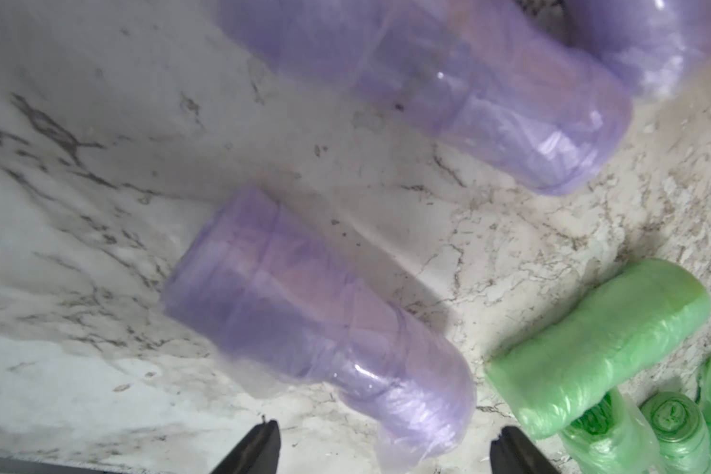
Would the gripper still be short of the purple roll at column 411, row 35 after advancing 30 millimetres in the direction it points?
no
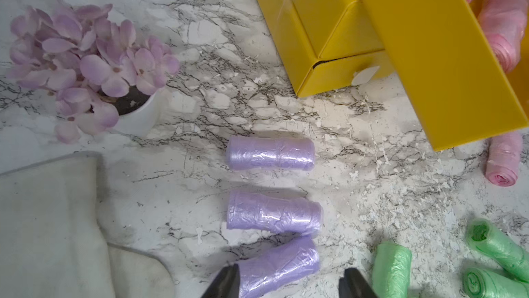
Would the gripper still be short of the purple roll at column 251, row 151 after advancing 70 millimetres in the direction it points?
yes
